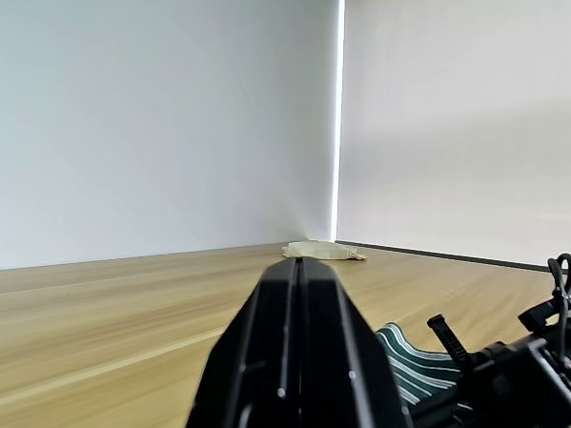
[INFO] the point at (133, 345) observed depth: 31.0 centimeters.
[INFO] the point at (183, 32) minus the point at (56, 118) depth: 14.5 centimeters.
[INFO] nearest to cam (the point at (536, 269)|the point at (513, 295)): The point at (513, 295).
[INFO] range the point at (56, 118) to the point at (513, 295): 89.5 centimeters.
